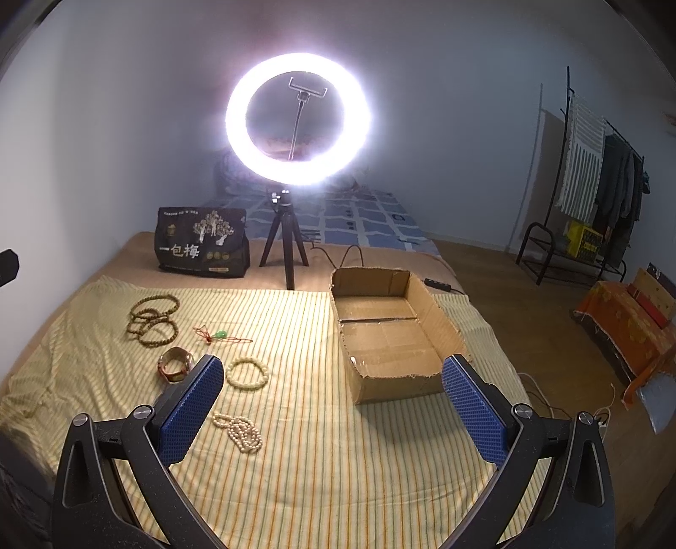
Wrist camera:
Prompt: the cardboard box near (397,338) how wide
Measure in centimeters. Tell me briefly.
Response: My estimate is 18.1 centimetres.

